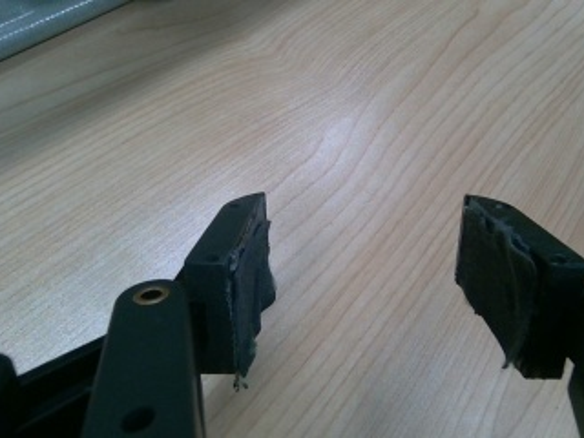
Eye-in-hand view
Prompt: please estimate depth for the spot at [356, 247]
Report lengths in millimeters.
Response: 160

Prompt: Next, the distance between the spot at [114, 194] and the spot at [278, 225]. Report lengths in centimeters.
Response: 6.1

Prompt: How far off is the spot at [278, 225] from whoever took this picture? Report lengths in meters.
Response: 0.157

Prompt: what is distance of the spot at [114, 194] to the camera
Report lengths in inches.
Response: 5.9

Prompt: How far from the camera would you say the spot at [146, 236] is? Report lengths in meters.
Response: 0.145

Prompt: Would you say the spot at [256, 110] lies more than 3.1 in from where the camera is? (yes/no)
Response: yes

